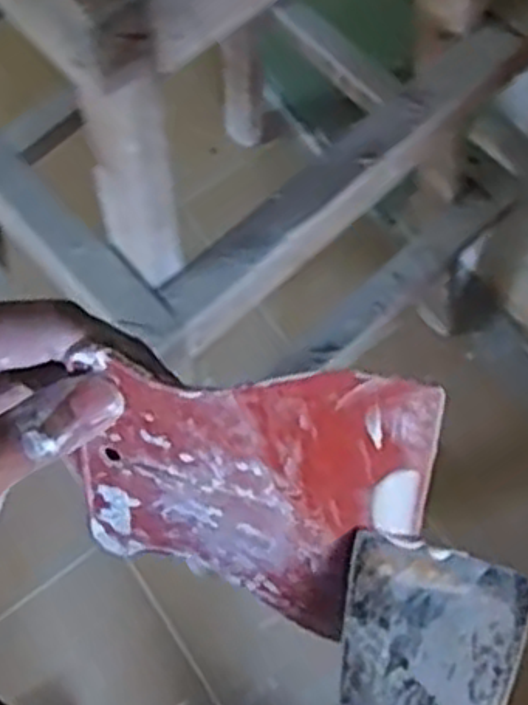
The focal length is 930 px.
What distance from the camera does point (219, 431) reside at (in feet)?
0.909

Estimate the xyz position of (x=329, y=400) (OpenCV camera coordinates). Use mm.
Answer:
(17, 12, 254)

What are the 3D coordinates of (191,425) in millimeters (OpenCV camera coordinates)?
(-22, 20, 280)

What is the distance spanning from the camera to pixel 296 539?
302 millimetres

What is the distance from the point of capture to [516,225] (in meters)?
1.252

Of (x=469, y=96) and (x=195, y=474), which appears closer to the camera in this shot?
(x=195, y=474)

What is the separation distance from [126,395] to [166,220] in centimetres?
39.0

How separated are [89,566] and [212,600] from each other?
7.39 inches

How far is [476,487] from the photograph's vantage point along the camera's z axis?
1.547 m

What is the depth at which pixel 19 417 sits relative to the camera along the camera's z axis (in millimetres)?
275

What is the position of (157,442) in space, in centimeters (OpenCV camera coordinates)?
(-3.3, 2.6, 29.0)

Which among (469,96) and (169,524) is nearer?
(169,524)

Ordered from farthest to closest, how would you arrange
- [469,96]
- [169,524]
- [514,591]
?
[469,96], [169,524], [514,591]

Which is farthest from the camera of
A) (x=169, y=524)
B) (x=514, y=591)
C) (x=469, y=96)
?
(x=469, y=96)

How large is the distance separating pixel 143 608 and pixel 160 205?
0.926 m

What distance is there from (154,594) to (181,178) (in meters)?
0.689

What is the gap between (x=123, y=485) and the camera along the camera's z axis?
30.8cm

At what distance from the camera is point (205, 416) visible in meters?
0.274

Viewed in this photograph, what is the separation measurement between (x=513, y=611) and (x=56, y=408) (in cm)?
14.1

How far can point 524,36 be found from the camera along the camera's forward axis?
2.548ft

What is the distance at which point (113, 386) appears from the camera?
27.6cm

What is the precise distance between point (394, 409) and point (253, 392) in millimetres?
38
